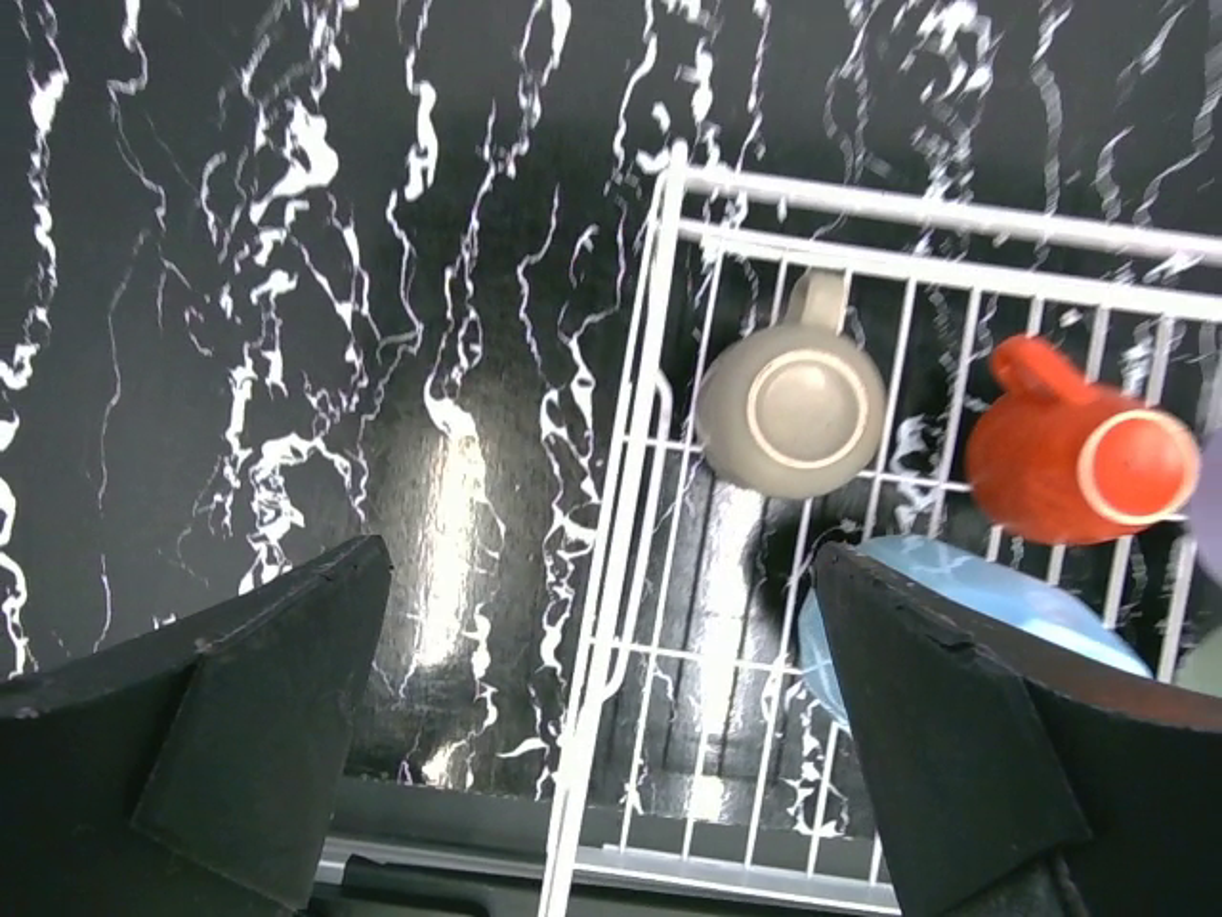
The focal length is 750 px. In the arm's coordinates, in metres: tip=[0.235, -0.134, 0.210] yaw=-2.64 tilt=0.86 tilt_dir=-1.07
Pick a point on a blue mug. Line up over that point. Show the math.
Blue mug: at (995, 591)
Going straight down, the gripper lands at: (606, 505)
Gap right in the picture: about 0.112 m
Gap up in the picture: about -0.016 m
Picture right, in the arm's axes = (cos(yaw), sin(yaw)) = (cos(-2.64), sin(-2.64)) = (-0.877, -0.481)
Picture up, in the arm's axes = (-sin(yaw), cos(yaw)) = (0.481, -0.877)
Move = gap right * picture right + gap up * picture up = 0.112 * (-0.877, -0.481) + (-0.016) * (0.481, -0.877) = (-0.106, -0.040) m
Goal = tip + move = (0.235, -0.134) + (-0.106, -0.040) = (0.129, -0.174) m
Length of the move = sqrt((-0.106)^2 + (-0.040)^2) = 0.113 m
Lined up before moving (within 0.02 m)? 0.113 >= 0.02, so no
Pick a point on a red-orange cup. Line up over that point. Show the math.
Red-orange cup: at (1075, 463)
Going straight down, the gripper lands at: (606, 505)
Gap right in the picture: about 0.156 m
Gap up in the picture: about 0.022 m
Picture right, in the arm's axes = (cos(yaw), sin(yaw)) = (cos(-2.64), sin(-2.64)) = (-0.877, -0.481)
Picture up, in the arm's axes = (-sin(yaw), cos(yaw)) = (0.481, -0.877)
Move = gap right * picture right + gap up * picture up = 0.156 * (-0.877, -0.481) + 0.022 * (0.481, -0.877) = (-0.126, -0.094) m
Goal = tip + move = (0.235, -0.134) + (-0.126, -0.094) = (0.109, -0.228) m
Length of the move = sqrt((-0.126)^2 + (-0.094)^2) = 0.157 m
Lined up before moving (within 0.02 m)? 0.157 >= 0.02, so no
